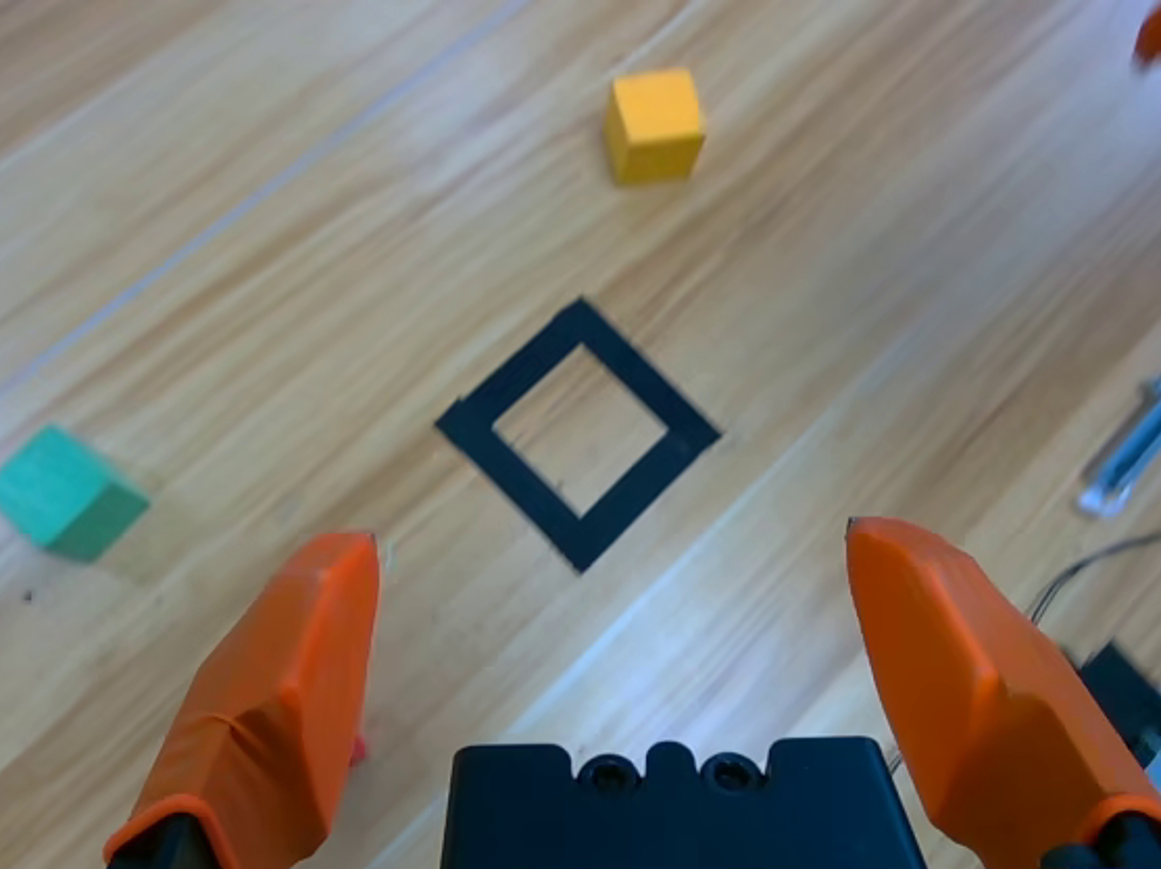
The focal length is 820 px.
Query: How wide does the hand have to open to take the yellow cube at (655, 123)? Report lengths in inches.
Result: Looks like 1.8 inches.
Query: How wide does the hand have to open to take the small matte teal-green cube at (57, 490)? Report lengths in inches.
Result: Looks like 2.1 inches.
